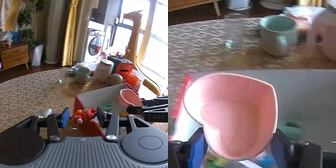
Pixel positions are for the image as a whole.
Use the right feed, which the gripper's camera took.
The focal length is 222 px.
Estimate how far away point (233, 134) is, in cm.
14.5
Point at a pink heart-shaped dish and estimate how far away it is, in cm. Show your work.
Position in the image: (233, 113)
Edge pixels: (182, 102), (275, 128)
Size in the image = sqrt((275 - 182)^2 + (128 - 102)^2) = 97 px
Real size: about 6.5 cm
Depth = focal length * real size / size in the image = 222 * 6.5 / 97 = 14.9 cm
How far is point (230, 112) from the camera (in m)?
0.157
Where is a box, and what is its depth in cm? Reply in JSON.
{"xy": [334, 92], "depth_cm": 33.4}
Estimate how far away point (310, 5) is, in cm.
161.8
